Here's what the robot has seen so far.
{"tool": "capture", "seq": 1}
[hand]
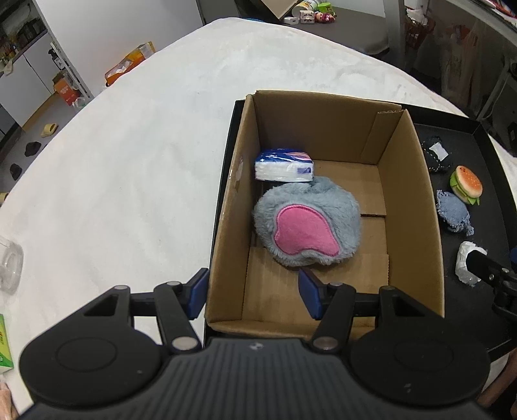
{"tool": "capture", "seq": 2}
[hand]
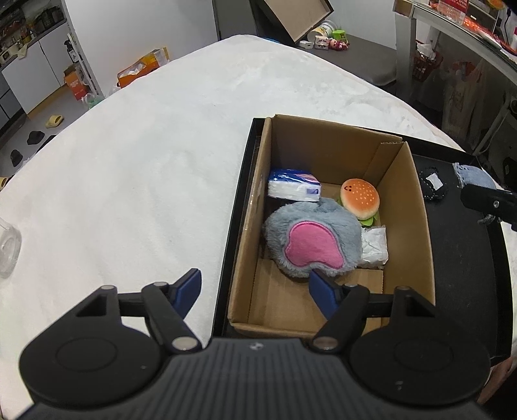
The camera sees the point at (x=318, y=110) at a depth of 393 millimetres.
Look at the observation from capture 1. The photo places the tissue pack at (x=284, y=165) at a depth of 203 millimetres.
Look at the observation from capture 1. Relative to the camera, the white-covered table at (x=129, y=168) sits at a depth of 333 millimetres.
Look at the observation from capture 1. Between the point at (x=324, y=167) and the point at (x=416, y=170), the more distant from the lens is the point at (x=324, y=167).
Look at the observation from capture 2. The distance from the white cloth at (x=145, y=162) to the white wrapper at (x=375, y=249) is 354 millimetres.
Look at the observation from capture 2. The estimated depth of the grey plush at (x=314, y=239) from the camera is 195 millimetres.
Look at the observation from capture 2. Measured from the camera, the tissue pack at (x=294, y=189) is 229 millimetres away.
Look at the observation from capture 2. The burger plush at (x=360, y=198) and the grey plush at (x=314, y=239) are 92 millimetres apart.
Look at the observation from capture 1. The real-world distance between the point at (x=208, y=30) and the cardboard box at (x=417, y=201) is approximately 679 millimetres.
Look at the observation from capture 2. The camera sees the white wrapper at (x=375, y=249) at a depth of 224 millimetres.
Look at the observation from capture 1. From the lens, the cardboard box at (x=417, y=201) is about 165 millimetres away.
